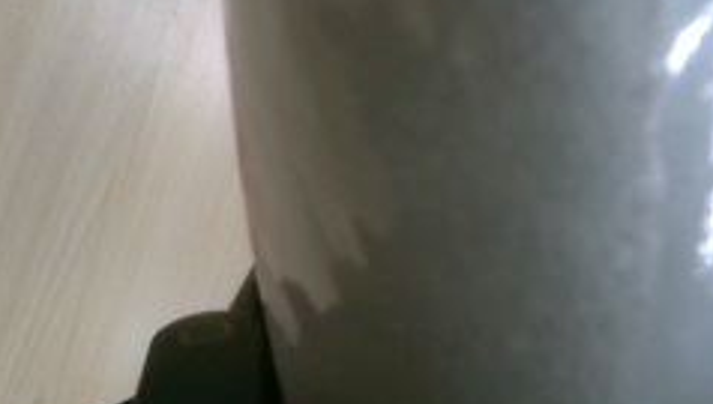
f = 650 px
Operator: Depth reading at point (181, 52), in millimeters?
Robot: approx. 294 millimeters
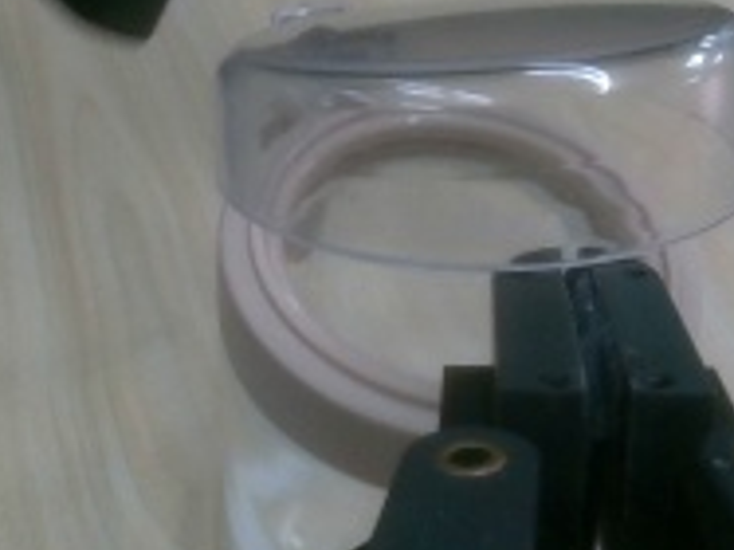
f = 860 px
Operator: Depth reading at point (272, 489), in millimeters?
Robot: approx. 207 millimeters
